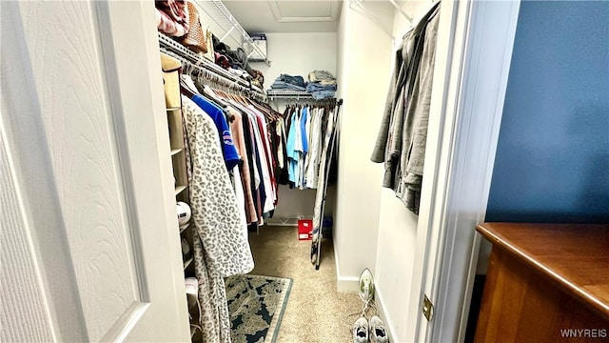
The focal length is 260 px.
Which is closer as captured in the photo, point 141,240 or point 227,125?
point 141,240

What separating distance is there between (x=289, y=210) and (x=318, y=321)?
5.29 ft

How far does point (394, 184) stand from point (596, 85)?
681 mm

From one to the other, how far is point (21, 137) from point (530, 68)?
0.80 meters

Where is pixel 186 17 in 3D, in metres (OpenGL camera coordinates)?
(-0.53, 0.70, -1.17)

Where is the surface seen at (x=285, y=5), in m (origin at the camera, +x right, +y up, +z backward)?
(-0.15, 1.37, -2.12)

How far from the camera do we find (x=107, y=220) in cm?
41

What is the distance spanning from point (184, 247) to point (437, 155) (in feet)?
3.50

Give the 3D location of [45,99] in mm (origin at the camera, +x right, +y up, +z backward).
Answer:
(-307, 85, -305)

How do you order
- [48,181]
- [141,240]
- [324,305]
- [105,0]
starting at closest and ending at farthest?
[48,181]
[105,0]
[141,240]
[324,305]

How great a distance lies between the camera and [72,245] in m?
0.34

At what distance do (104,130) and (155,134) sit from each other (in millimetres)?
159

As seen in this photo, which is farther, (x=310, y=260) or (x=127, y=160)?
(x=310, y=260)

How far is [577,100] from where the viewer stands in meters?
0.51

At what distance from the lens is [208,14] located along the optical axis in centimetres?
183

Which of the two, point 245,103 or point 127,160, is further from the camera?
point 245,103

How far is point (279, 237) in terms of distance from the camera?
284cm

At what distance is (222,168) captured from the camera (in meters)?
1.05

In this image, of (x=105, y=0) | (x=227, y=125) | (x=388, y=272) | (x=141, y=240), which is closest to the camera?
(x=105, y=0)

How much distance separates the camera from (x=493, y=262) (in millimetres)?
523

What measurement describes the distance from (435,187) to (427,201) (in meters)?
0.05

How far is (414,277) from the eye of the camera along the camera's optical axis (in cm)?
71

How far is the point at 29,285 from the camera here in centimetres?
29
